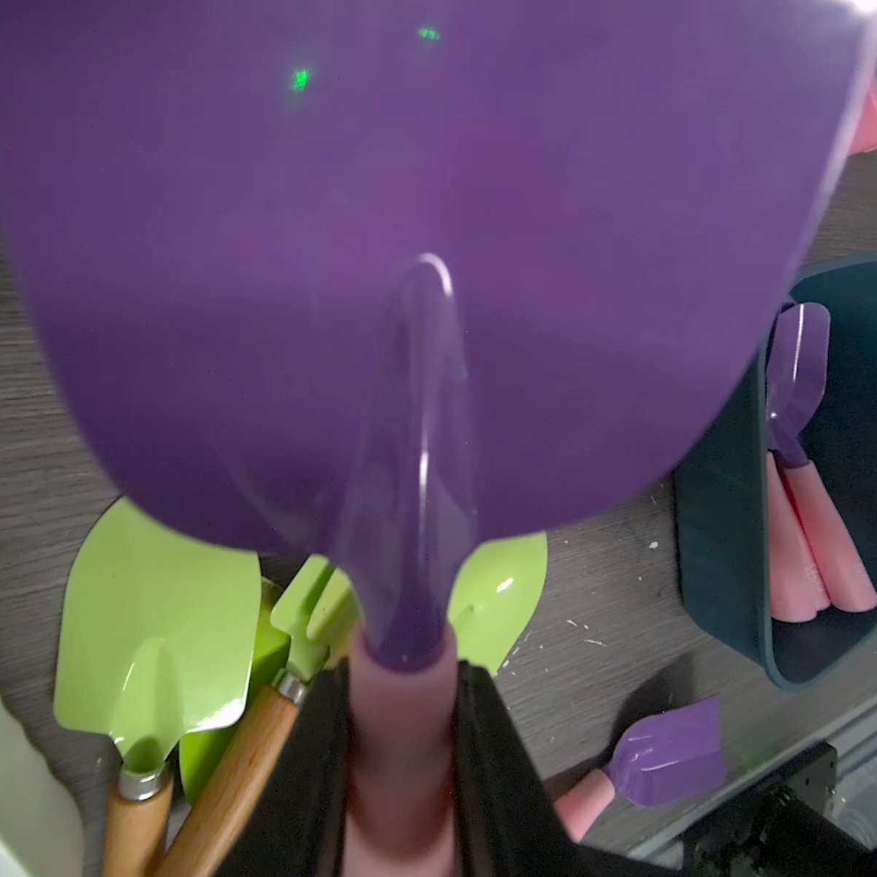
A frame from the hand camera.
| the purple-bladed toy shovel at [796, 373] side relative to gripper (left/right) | right |
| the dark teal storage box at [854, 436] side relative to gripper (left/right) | right |
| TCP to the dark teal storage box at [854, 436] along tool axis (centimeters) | 24.5 |
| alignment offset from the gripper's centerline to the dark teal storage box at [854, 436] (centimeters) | 33.1 right; 7.9 down |
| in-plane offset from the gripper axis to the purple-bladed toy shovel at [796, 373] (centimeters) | 28.0 right; 3.6 down |
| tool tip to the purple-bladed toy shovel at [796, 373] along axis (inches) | 10.0 |
